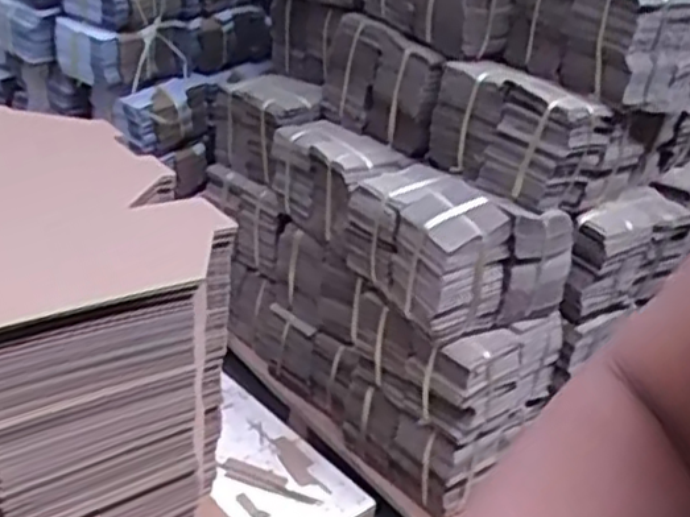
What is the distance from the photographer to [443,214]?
135.5 cm

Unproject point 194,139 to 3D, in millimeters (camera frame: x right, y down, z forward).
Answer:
(-345, -274, 1992)

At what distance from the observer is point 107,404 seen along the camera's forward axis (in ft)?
3.336

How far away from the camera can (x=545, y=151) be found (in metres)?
1.326

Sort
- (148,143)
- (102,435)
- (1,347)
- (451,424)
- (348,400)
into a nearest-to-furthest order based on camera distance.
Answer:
1. (1,347)
2. (102,435)
3. (451,424)
4. (348,400)
5. (148,143)

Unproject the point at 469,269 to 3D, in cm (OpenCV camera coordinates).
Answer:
(18.7, 1.7, 133.8)

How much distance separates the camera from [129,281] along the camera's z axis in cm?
123.5

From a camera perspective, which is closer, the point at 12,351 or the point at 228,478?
the point at 12,351

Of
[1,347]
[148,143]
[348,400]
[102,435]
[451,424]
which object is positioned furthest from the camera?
[148,143]

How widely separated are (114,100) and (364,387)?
2.795 ft

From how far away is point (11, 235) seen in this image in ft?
3.497

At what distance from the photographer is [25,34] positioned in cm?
201.8

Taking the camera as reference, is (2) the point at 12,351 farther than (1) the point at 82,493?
No

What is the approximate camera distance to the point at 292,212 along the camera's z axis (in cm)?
170.4

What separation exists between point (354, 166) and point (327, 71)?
341mm

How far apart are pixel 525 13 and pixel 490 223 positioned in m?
0.398

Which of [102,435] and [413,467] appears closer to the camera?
[102,435]

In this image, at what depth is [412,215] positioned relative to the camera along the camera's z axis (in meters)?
1.366

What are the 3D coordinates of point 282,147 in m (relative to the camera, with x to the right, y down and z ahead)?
(-0.120, -0.215, 1.687)

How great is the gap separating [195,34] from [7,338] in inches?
49.96

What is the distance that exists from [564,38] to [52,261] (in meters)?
0.871

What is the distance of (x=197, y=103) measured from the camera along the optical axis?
1.949 meters

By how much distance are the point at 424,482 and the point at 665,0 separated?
853mm
